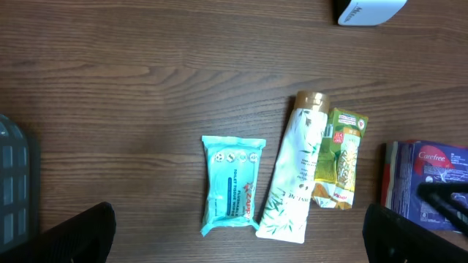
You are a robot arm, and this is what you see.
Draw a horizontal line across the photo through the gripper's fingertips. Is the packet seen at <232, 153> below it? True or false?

False.

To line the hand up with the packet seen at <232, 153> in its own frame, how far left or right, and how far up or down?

Move 0.3 centimetres to the left and 9.2 centimetres down.

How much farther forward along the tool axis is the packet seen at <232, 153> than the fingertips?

I'd say 20.2 centimetres.

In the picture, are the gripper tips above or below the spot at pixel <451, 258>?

The gripper tips appear above the spot at pixel <451, 258> in the picture.

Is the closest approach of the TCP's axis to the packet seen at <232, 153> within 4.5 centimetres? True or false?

false

